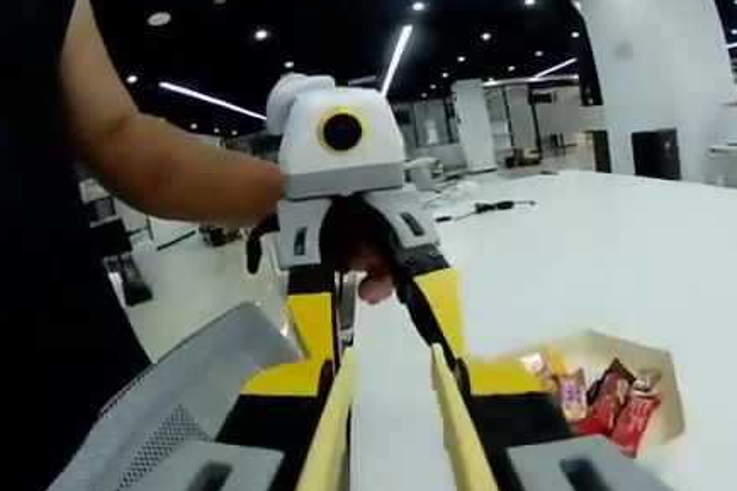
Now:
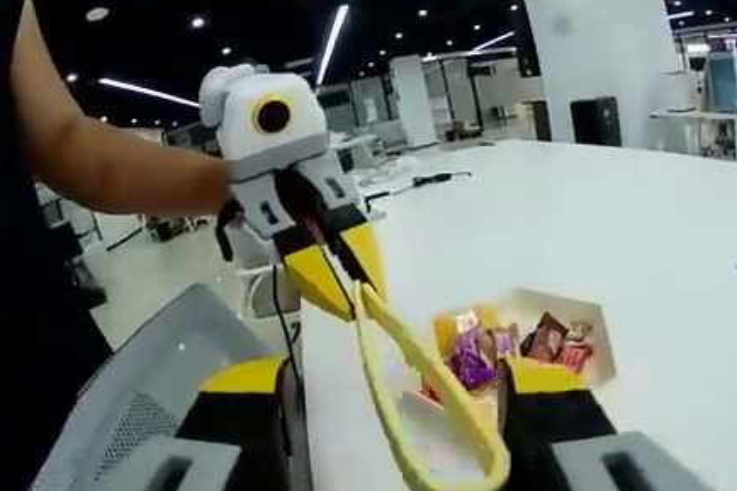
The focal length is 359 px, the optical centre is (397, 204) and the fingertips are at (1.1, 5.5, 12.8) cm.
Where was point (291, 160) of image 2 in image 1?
[359, 187]
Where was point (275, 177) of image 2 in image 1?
[339, 202]
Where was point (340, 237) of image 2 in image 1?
[414, 282]
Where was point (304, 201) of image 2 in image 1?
[374, 233]
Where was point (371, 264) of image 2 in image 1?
[449, 324]
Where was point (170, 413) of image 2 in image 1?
[206, 435]
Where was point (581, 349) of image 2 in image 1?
[648, 399]
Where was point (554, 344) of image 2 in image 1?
[622, 393]
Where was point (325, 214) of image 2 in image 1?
[398, 252]
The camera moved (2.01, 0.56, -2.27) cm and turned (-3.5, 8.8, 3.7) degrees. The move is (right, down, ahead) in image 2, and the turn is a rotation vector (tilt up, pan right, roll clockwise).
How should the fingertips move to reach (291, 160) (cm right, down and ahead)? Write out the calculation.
In image 1: (359, 187)
Lens distortion: too large to triangulate
Estimated depth ≈ 24.5 cm
Right of the camera ≈ -7.5 cm
Down from the camera ≈ -3.1 cm
Offset = (right, down, depth) - fingertips = (-7.5, -3.1, 24.5) - (1.1, 5.5, 12.8) = (-8.6, -8.6, 11.7) cm
Would closing now pinch that exact spot? no
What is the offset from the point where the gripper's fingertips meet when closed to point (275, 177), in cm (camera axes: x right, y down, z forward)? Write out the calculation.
In image 1: (339, 202)
Lens distortion: too large to triangulate
Estimated depth ≈ 24.6 cm
Right of the camera ≈ -8.7 cm
Down from the camera ≈ -1.9 cm
Offset = (right, down, depth) - fingertips = (-8.7, -1.9, 24.6) - (1.1, 5.5, 12.8) = (-9.8, -7.4, 11.8) cm
Would closing now pinch that exact spot? no
